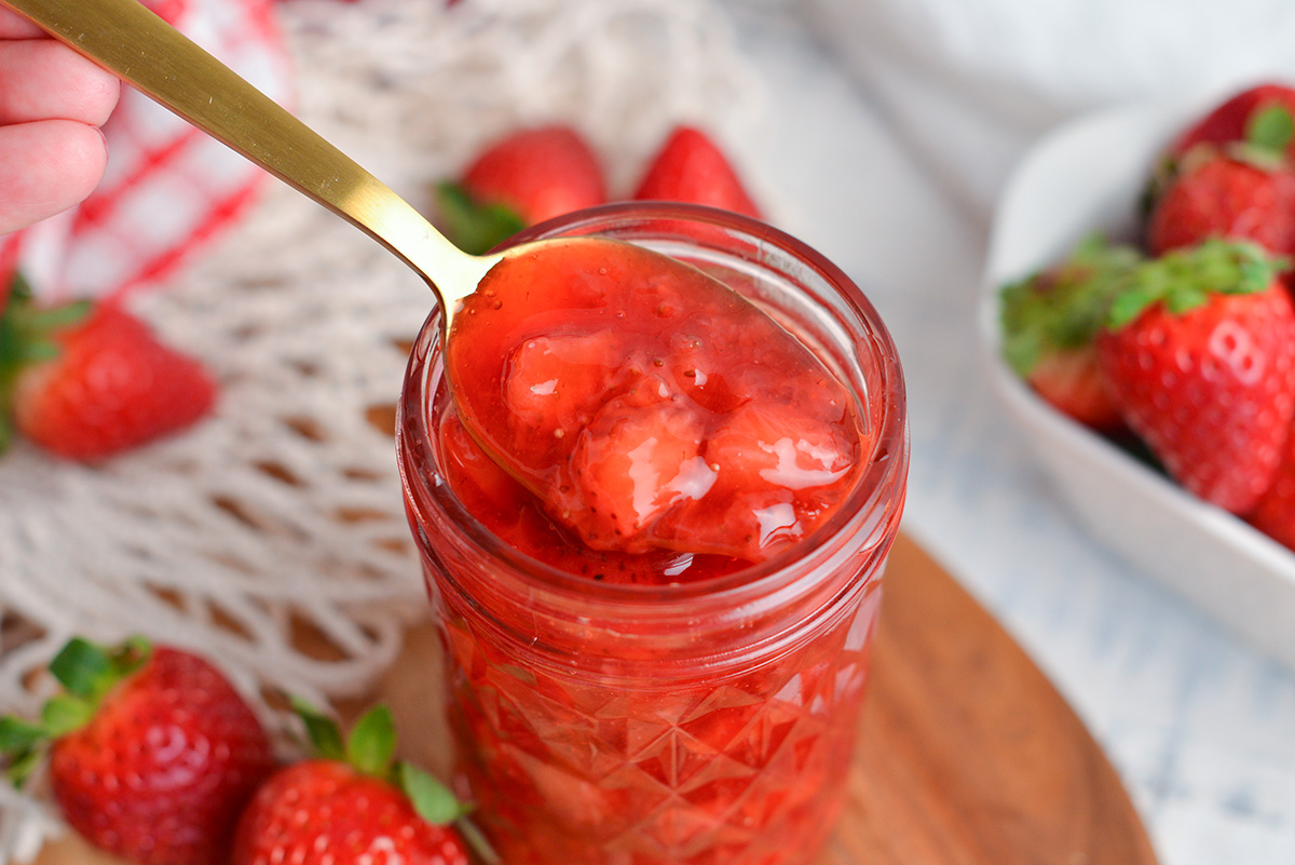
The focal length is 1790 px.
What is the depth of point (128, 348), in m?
0.336
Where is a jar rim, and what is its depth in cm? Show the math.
Pixel: (746, 576)
Edges: (400, 450), (905, 401)
Size in the image = √((905 - 400)² + (450 - 401)²) = 507 px
Physical size ≈ 6.6 cm
Distance = focal length × physical size / size in the image = 1790 × 6.6 / 507 = 23.3 cm
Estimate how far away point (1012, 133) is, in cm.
42.2
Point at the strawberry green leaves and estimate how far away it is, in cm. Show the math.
Pixel: (1193, 279)
Edges: (1112, 301), (1282, 259)
Size in the image = √((1282 - 1112)² + (301 - 259)²) = 175 px
Physical size ≈ 3.1 cm
Distance = focal length × physical size / size in the image = 1790 × 3.1 / 175 = 31.7 cm
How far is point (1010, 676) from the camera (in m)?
0.314
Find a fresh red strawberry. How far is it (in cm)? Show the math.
Pixel: (1067, 329)
Edges: (1057, 409), (1082, 241)
Size in the image = √((1082 - 1057)² + (409 - 241)²) = 170 px
Physical size ≈ 3.3 cm
Distance = focal length × physical size / size in the image = 1790 × 3.3 / 170 = 34.7 cm
